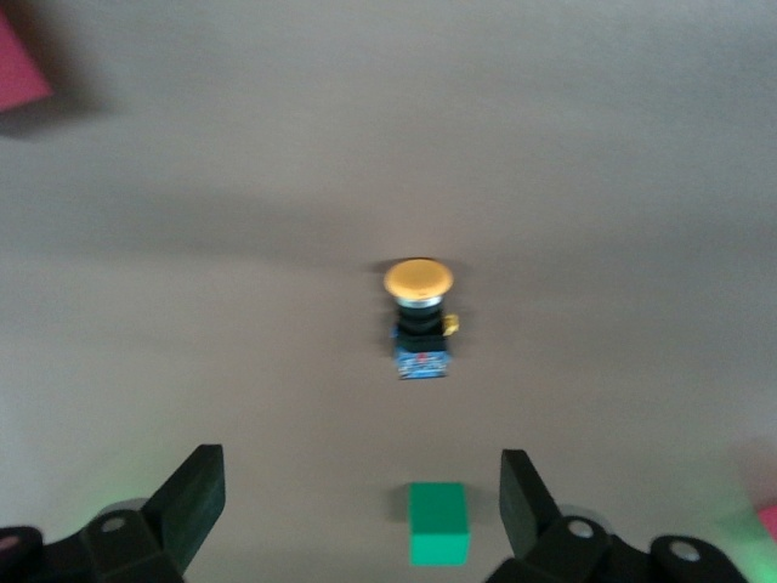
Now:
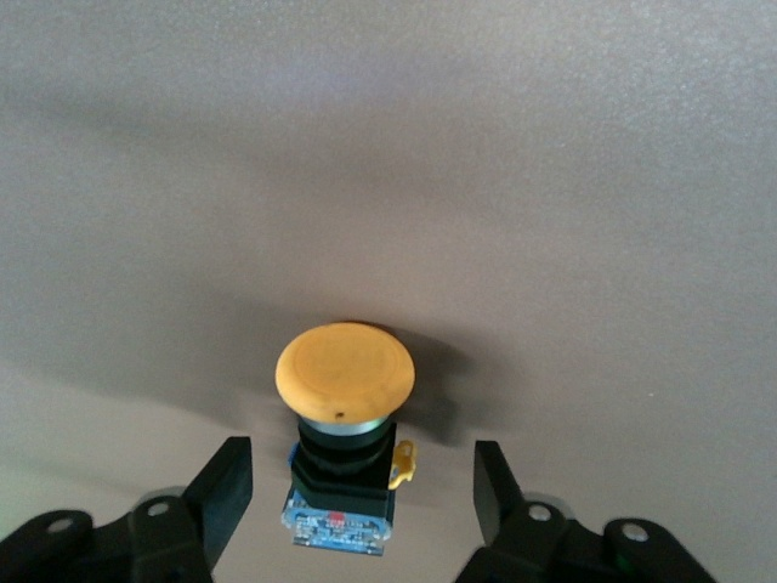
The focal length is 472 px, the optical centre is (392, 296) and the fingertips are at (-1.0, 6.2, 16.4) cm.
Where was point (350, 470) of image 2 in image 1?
[426, 327]
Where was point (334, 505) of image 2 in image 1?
[420, 349]
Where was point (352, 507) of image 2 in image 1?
[429, 348]
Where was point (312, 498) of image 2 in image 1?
[408, 347]
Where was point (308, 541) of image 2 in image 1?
[408, 375]
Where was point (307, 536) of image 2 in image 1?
[407, 372]
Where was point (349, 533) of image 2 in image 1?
[428, 365]
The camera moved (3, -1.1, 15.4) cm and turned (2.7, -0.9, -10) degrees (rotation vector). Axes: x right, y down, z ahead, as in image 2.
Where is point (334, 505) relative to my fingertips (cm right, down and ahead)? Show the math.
Match in image 1: (420, 349)
Lens distortion: small
Without the rotation = (420, 349) rotated by (-2.7, 0.9, 10) degrees = (416, 376)
Disparity in y = 376 − 505 = -129 px
Pixels from centre = 376 − 296 = 80 px
Depth = (focal length × move down − pixels from centre × move ahead) / disparity = (472 × (-1.1) − 80 × 15.4) / (-129) = (-519.2 − 1232) / (-129) = -1751.2 / (-129) = 13.6 cm
Right of the camera = (x − centre x) × depth / focal length = (334 − 392) × 13.6 / 472 = -1.7 cm
Down from the camera = (y − centre y) × depth / focal length = (505 − 296) × 13.6 / 472 = 6.0 cm
From the fingertips = (right, down, depth) − fingertips = (-1.7, 6.0, 13.6) − (-1.0, 6.2, 16.4) = (-0.7, -0.2, -2.8) cm
Is that point where the fingertips would close? maybe
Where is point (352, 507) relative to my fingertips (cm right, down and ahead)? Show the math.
Match in image 1: (429, 348)
Lens distortion: small
Without the rotation = (429, 348) rotated by (-2.7, 0.9, 10) degrees = (425, 377)
Disparity in y = 377 − 507 = -130 px
Pixels from centre = 377 − 296 = 81 px
Depth = (focal length × move down − pixels from centre × move ahead) / disparity = (472 × (-1.1) − 81 × 15.4) / (-130) = (-519.2 − 1247.4) / (-130) = -1766.6 / (-130) = 13.6 cm
Right of the camera = (x − centre x) × depth / focal length = (352 − 392) × 13.6 / 472 = -1.2 cm
Down from the camera = (y − centre y) × depth / focal length = (507 − 296) × 13.6 / 472 = 6.1 cm
From the fingertips = (right, down, depth) − fingertips = (-1.2, 6.1, 13.6) − (-1.0, 6.2, 16.4) = (-0.2, -0.1, -2.8) cm
Is that point where the fingertips would close? maybe
